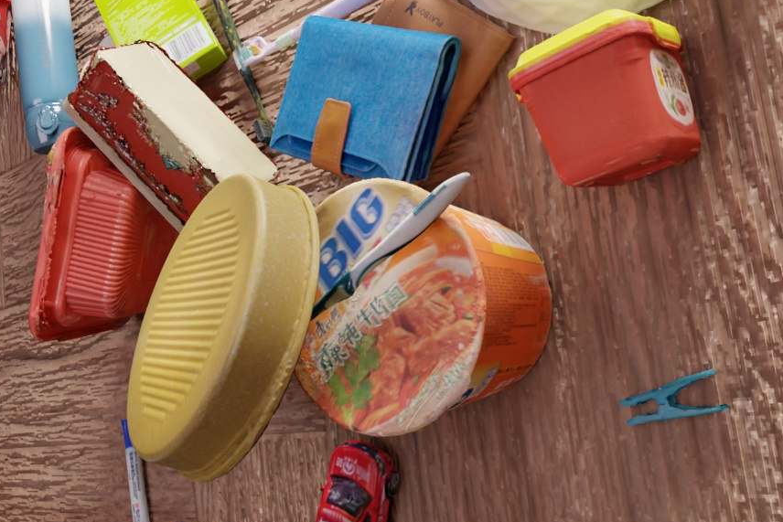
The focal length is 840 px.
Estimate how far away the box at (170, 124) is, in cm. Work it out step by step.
Edge pixels: (63, 104), (277, 175)
Real span ~ 18.2 cm
Apparent span = sqrt((277 - 63)**2 + (175 - 104)**2) = 225 px
Depth = focal length * real span / apparent span = 840 * 18.2 / 225 = 67.9 cm
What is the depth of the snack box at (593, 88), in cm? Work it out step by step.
Edge pixels: (530, 116), (682, 40)
Real span ~ 9.3 cm
Apparent span = sqrt((682 - 530)**2 + (116 - 40)**2) = 170 px
Depth = focal length * real span / apparent span = 840 * 9.3 / 170 = 46.0 cm
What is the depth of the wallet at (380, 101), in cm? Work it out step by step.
Edge pixels: (387, 26), (345, 175)
Real span ~ 10.7 cm
Apparent span = sqrt((387 - 345)**2 + (175 - 26)**2) = 155 px
Depth = focal length * real span / apparent span = 840 * 10.7 / 155 = 58.0 cm
